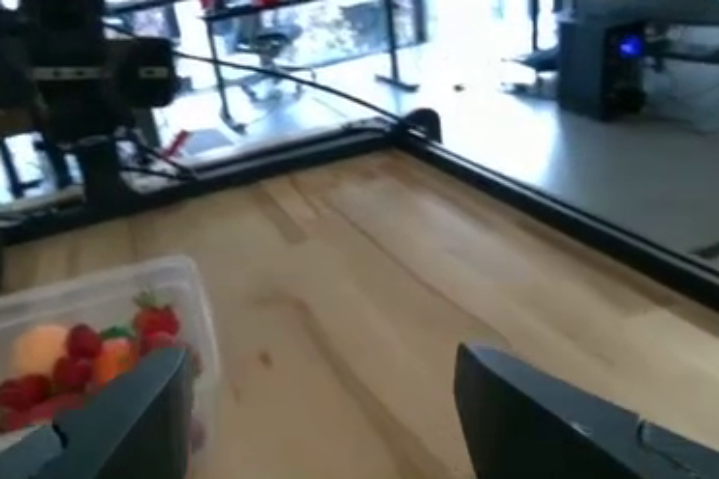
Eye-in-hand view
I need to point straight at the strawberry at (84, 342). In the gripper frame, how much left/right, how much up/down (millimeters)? Left by 139 millimeters and down by 139 millimeters.
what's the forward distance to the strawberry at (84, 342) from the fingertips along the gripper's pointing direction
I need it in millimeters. About 268 millimeters.
